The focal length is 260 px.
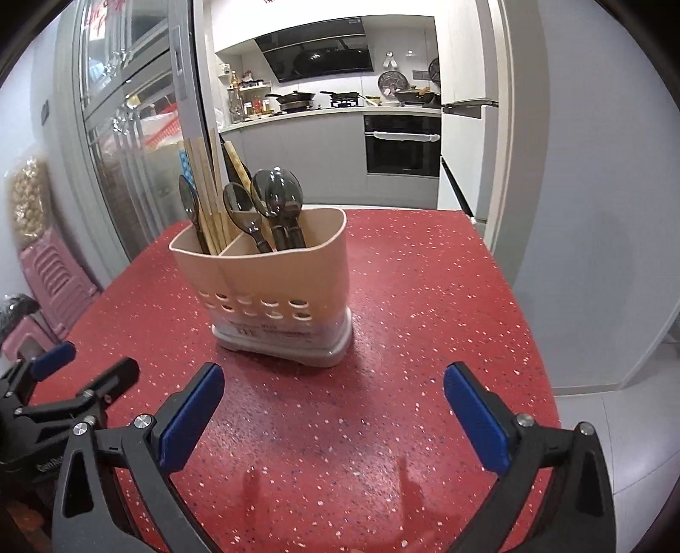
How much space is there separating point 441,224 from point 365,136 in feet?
4.870

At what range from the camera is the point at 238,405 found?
0.218m

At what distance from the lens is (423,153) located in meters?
1.562

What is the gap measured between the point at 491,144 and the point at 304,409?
56.9 cm

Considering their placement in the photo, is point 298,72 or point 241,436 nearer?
point 241,436

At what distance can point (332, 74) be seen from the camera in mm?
1695

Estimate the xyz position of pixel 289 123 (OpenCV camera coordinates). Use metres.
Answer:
(-0.331, -1.260, 1.669)

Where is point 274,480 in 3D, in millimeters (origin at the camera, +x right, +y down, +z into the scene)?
(-46, 148, 162)

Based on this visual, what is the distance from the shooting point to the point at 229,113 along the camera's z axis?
186.0cm

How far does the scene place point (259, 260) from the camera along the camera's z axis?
0.568 ft

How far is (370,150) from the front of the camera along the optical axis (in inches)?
65.22

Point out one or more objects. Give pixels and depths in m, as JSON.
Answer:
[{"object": "beige two-compartment plastic caddy", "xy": [272, 294], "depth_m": 0.196}, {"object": "spoon", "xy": [238, 204], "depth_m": 0.218}]

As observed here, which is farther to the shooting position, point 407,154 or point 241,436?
point 407,154

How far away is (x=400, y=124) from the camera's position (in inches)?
58.20

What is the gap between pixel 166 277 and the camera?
0.409m

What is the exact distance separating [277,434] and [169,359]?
0.557ft

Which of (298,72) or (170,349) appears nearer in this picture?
(170,349)

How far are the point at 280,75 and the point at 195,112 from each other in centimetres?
206.9
